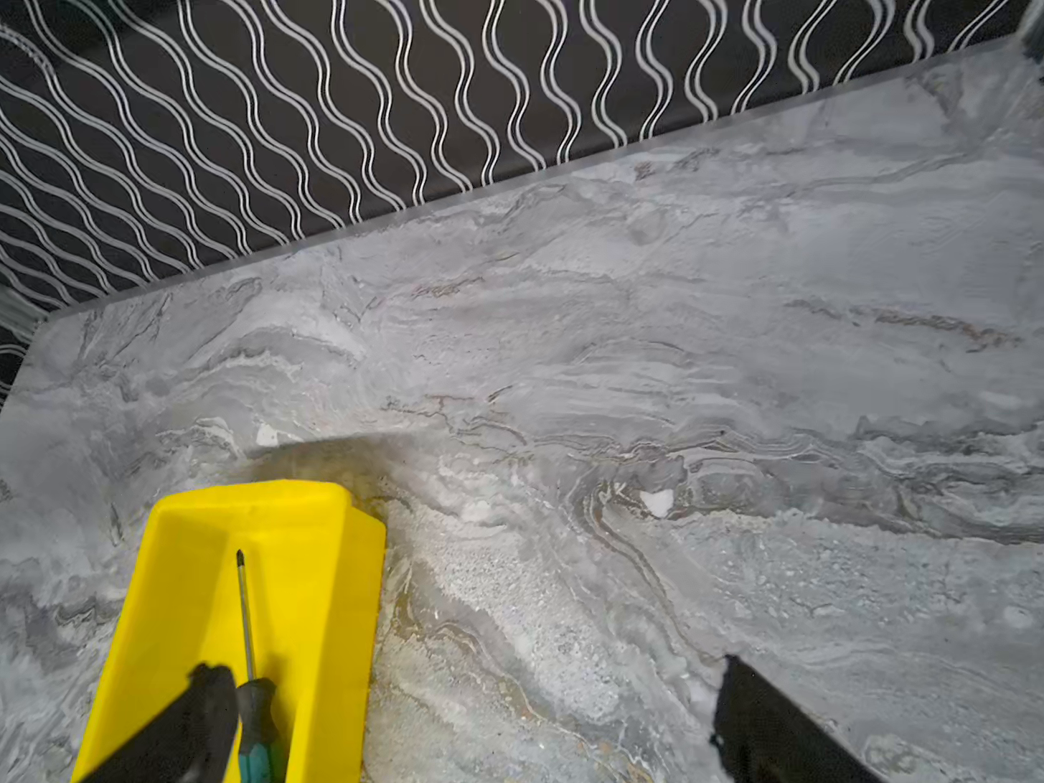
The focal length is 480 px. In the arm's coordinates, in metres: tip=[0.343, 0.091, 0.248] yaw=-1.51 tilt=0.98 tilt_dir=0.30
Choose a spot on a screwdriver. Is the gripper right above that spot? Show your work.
Screwdriver: pixel (257, 754)
Going straight down, the gripper lands at: (609, 684)
Offset right in the image ~ -0.230 m
Offset up in the image ~ -0.038 m
Image right, in the arm's axes = (cos(yaw), sin(yaw)) = (cos(-1.51), sin(-1.51)) = (0.061, -0.998)
Image up, in the arm's axes = (-sin(yaw), cos(yaw)) = (0.998, 0.061)
Move = offset right * image right + offset up * image up = -0.230 * (0.061, -0.998) + (-0.038) * (0.998, 0.061) = (-0.052, 0.227) m
Goal = tip + move = (0.343, 0.091) + (-0.052, 0.227) = (0.291, 0.318) m
Length of the move = sqrt((-0.052)**2 + 0.227**2) = 0.233 m
Lined up (within 0.02 m)? 0.233 >= 0.02, so no
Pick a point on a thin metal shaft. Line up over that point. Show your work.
Thin metal shaft: pixel (238, 550)
Going straight down, the gripper lands at: (609, 684)
Offset right in the image ~ -0.290 m
Offset up in the image ~ 0.093 m
Image right, in the arm's axes = (cos(yaw), sin(yaw)) = (cos(-1.51), sin(-1.51)) = (0.061, -0.998)
Image up, in the arm's axes = (-sin(yaw), cos(yaw)) = (0.998, 0.061)
Move = offset right * image right + offset up * image up = -0.290 * (0.061, -0.998) + 0.093 * (0.998, 0.061) = (0.075, 0.295) m
Goal = tip + move = (0.343, 0.091) + (0.075, 0.295) = (0.418, 0.386) m
Length of the move = sqrt(0.075**2 + 0.295**2) = 0.304 m
Lined up before moving (within 0.02 m)? 0.304 >= 0.02, so no
